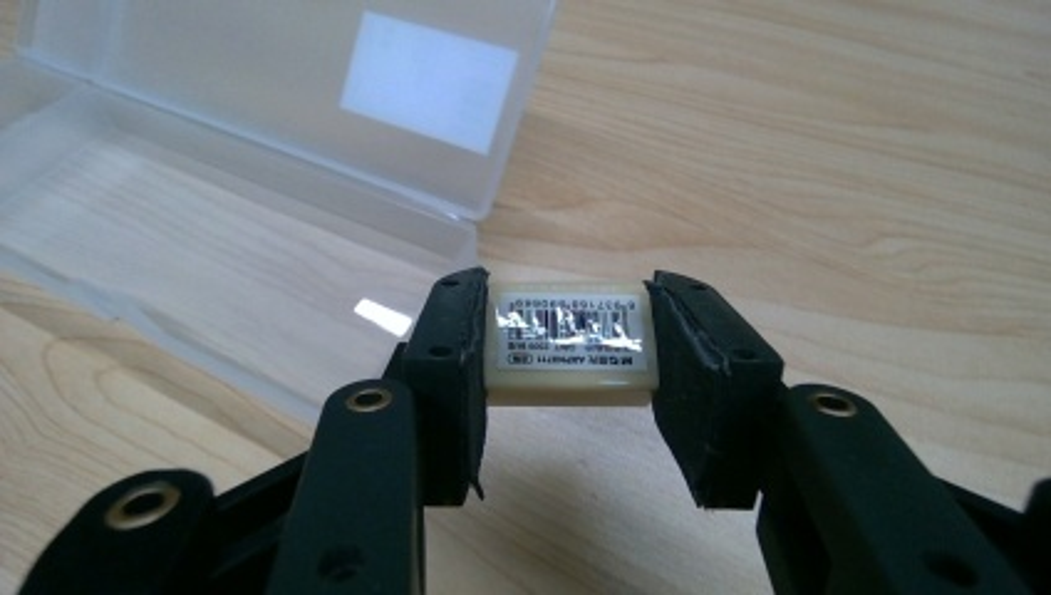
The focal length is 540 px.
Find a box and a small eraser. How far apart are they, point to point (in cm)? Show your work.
Box: pixel (256, 142), depth ~ 20.0 cm
Small eraser: pixel (571, 348), depth ~ 9.4 cm
Offset across the image ~ 12.7 cm
Depth offset = 20.0 - 9.4 = 10.6 cm
Straight-line distance = sqrt(offset across the image**2 + depth offset**2) = sqrt(12.7**2 + 10.6**2) = 16.5 cm
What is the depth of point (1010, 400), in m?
0.15
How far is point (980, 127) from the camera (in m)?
0.22
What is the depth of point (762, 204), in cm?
19.8
